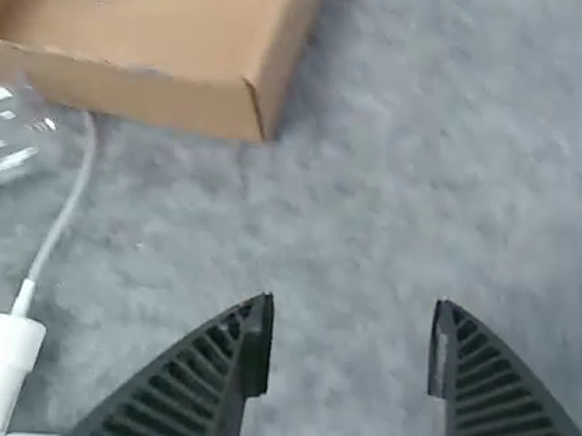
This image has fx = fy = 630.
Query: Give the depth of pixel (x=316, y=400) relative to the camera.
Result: Roughly 25.4 cm.
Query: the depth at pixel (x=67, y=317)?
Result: Roughly 27.7 cm.
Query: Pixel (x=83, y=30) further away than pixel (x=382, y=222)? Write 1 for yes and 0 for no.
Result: 1
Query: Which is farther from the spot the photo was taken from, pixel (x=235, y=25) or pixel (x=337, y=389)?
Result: Pixel (x=235, y=25).
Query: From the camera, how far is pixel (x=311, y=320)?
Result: Roughly 26.6 cm.
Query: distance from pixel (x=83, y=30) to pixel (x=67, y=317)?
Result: Roughly 14.6 cm.
